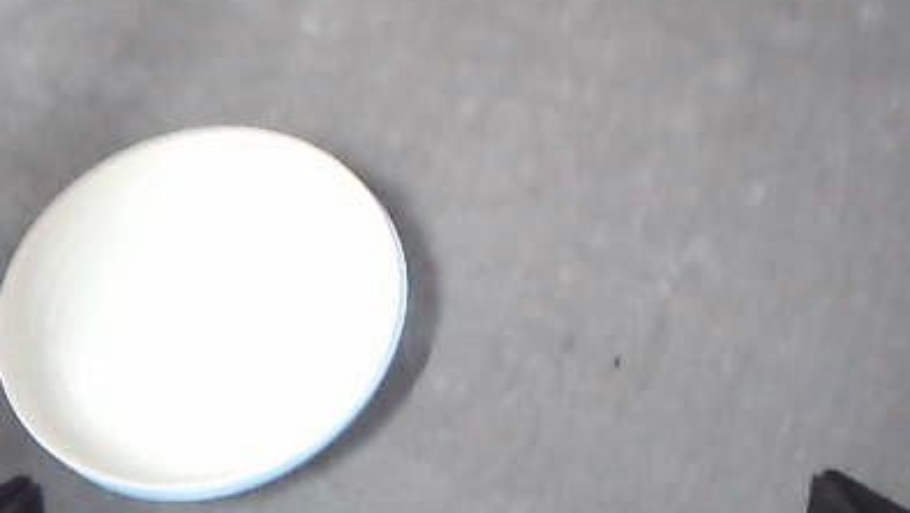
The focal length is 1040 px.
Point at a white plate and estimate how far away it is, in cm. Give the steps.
Pixel: (204, 301)
Edge pixels: (57, 456), (345, 168)
Size in pixels = sqrt((345 - 57)**2 + (456 - 168)**2) = 407 px
True size ~ 19.9 cm
Depth = focal length * true size / size in pixels = 1040 * 19.9 / 407 = 50.9 cm
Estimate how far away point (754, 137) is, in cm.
55.0
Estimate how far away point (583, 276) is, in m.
0.521
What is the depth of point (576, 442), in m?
0.476
